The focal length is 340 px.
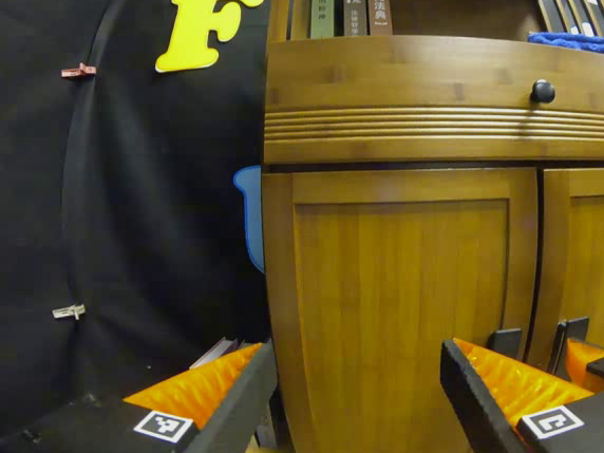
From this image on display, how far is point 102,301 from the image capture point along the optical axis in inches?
33.14

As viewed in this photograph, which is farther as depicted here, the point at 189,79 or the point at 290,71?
the point at 189,79

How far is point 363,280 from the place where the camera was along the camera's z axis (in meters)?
0.34

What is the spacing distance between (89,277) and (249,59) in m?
0.82

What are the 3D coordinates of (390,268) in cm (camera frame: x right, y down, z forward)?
(8.7, 5.0, 33.0)

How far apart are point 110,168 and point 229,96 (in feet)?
1.31

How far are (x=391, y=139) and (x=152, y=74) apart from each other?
80.7cm

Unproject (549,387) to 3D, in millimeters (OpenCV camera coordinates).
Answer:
(81, 69, 82)

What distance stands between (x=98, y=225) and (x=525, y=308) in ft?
3.18

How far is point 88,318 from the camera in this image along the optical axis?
32.34 inches

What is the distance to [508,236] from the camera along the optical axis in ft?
0.98

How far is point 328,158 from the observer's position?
0.32 metres

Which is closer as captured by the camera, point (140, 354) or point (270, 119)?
point (270, 119)

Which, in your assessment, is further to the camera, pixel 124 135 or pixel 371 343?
pixel 124 135

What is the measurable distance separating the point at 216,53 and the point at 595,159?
89.6cm

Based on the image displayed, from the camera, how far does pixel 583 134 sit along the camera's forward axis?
9.96 inches

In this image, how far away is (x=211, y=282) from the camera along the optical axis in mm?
862

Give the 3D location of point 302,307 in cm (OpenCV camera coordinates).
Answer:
(-0.1, 9.9, 35.2)

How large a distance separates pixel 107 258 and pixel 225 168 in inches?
17.74

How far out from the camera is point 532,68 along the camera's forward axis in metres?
0.26

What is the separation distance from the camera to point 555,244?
0.924 feet
